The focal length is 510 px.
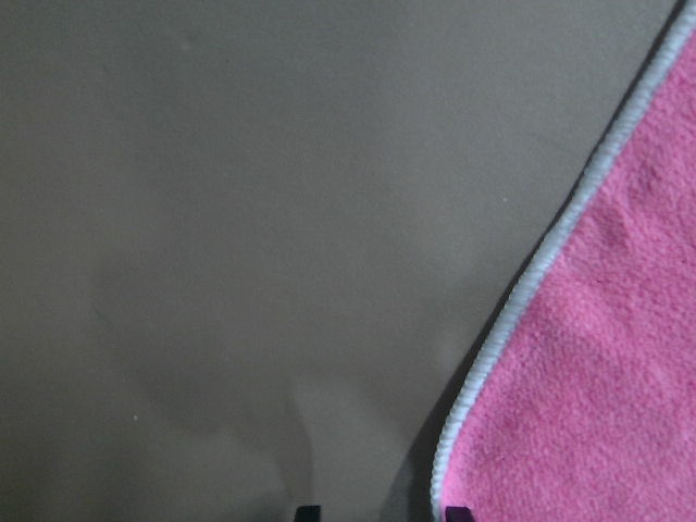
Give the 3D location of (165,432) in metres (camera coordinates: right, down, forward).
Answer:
(-0.064, 0.059, 0.177)

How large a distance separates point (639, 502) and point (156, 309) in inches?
6.71

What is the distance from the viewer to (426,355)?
168 millimetres

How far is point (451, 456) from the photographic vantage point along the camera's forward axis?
162mm

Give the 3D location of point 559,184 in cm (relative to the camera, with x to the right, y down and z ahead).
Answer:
(6.7, -2.5, 16.1)

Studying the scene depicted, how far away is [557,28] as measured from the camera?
159 millimetres

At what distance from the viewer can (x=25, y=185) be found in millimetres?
177

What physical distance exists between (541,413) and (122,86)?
0.18 meters

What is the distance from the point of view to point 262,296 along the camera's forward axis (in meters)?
0.17

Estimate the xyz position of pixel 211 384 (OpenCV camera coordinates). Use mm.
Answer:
(-47, 42, 174)

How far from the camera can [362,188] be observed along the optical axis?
16.7cm

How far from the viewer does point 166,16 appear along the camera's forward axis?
0.17 metres

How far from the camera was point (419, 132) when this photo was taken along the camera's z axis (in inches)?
6.47

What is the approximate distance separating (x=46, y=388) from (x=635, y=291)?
201 mm

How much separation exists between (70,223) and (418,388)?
132 millimetres

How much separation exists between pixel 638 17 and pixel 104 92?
175 millimetres

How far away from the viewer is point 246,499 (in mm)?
175

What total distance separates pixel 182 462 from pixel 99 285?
2.69 inches
